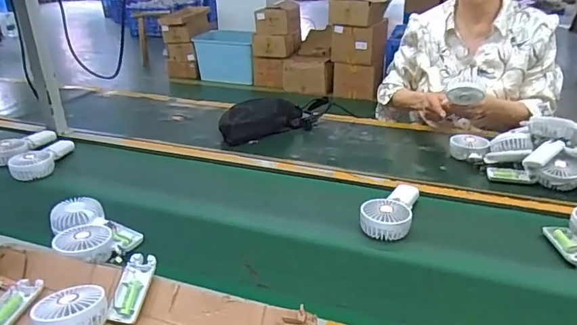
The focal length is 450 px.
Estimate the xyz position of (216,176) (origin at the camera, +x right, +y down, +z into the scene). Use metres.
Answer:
(-0.161, 0.031, 1.009)

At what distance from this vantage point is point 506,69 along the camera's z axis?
1.203 metres

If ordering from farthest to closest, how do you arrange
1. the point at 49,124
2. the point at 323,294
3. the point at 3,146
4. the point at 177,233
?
1. the point at 49,124
2. the point at 3,146
3. the point at 177,233
4. the point at 323,294

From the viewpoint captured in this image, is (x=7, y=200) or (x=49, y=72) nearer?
(x=7, y=200)

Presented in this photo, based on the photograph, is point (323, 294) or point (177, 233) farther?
point (177, 233)

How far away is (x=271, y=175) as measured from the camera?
3.212 ft

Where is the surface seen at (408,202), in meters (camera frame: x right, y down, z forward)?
(0.227, 0.075, 0.853)

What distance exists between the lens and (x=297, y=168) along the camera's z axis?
1014 millimetres

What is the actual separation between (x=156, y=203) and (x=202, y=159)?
0.208 metres

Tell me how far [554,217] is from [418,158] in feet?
1.212

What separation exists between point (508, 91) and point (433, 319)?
82.8cm

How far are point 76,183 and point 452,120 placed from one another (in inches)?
39.19

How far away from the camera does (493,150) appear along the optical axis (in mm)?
1038

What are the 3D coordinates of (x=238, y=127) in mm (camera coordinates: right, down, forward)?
(-128, -89, 1146)

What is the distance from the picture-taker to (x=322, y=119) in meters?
1.318

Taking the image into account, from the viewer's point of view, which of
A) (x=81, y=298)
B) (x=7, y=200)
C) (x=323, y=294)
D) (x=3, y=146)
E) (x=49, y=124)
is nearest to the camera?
(x=81, y=298)

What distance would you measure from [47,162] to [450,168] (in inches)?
36.81

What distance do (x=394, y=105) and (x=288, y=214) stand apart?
67.5cm

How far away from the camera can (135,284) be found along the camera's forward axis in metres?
0.636

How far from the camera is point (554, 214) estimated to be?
0.822 metres

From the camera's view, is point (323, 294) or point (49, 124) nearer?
point (323, 294)

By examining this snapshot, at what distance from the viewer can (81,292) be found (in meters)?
0.603

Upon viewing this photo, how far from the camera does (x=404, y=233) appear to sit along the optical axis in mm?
780
